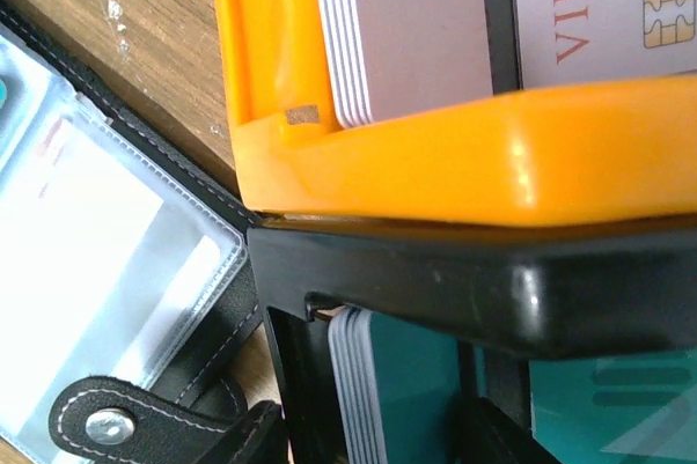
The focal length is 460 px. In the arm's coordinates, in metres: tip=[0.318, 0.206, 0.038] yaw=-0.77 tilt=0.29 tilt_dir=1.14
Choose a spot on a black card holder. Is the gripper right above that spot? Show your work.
Black card holder: at (193, 382)
Spot straight below the gripper: (374, 423)
Offset right in the image ≈ -0.051 m
Offset up in the image ≈ -0.002 m
Image right, in the arm's axes = (cos(yaw), sin(yaw)) = (cos(-0.77), sin(-0.77)) = (0.718, -0.696)
Image up, in the arm's axes = (-sin(yaw), cos(yaw)) = (0.696, 0.718)
Move = offset right × image right + offset up × image up = -0.051 × (0.718, -0.696) + (-0.002) × (0.696, 0.718) = (-0.038, 0.034) m
Target = tip + move = (0.318, 0.206) + (-0.038, 0.034) = (0.280, 0.240) m
Distance to move = √((-0.038)² + 0.034²) = 0.051 m
Lined up (within 0.02 m)? 0.051 ≥ 0.02, so no
